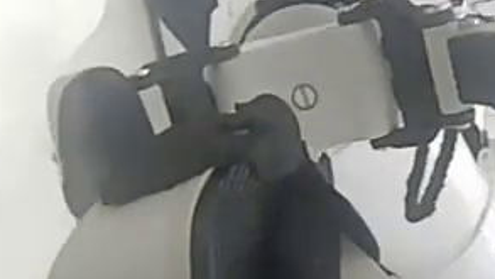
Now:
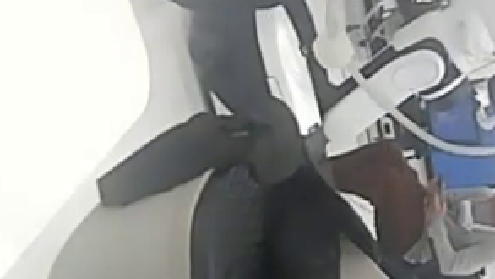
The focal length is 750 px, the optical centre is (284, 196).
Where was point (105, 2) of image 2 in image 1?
out of view
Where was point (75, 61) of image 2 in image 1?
out of view
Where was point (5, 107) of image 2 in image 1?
out of view
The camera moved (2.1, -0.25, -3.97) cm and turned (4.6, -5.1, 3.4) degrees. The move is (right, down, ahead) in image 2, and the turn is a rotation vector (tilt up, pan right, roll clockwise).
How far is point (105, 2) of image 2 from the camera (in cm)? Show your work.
Match in image 1: out of view, so can't triangulate
Depth by eye ≈ 58.5 cm
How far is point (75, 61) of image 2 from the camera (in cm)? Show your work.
Match in image 1: out of view, so can't triangulate
Depth by eye ≈ 53.7 cm
